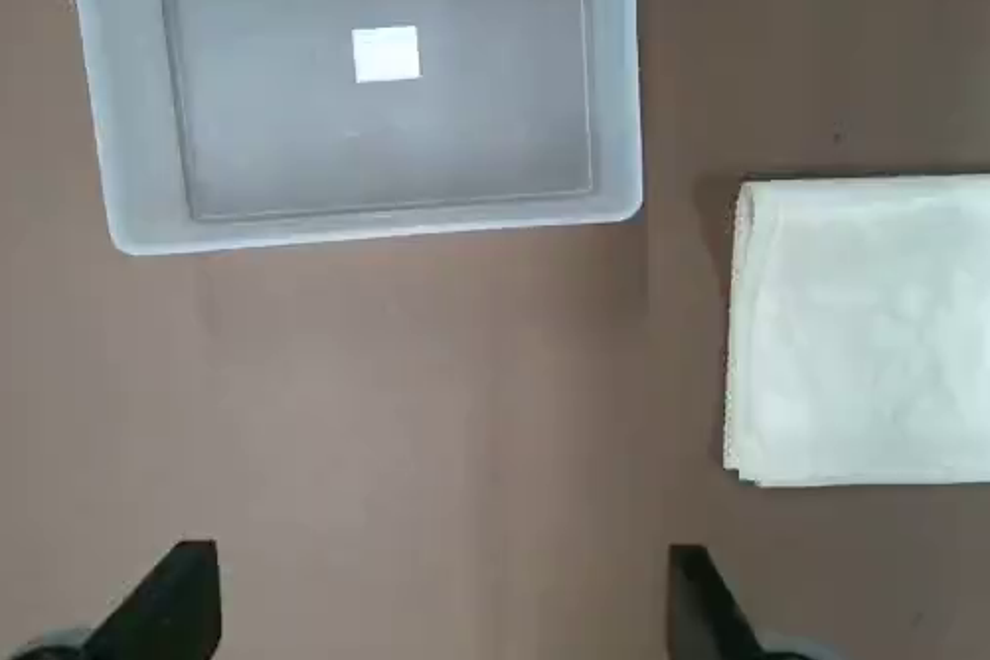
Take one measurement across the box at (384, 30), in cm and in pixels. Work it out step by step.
Real size: about 32.3 cm
Opposite edges: (83, 40), (634, 22)
Apparent size = sqrt((634 - 83)^2 + (40 - 22)^2) = 551 px
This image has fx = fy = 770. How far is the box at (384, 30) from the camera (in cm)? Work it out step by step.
Distance from the camera = focal length * real size / apparent size = 770 * 32.3 / 551 = 45.1 cm
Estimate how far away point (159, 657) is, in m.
0.116
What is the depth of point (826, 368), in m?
0.574
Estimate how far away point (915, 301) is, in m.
0.566
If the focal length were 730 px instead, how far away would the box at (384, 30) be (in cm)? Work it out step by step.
Distance from the camera = focal length * real size / apparent size = 730 * 32.3 / 551 = 42.8 cm
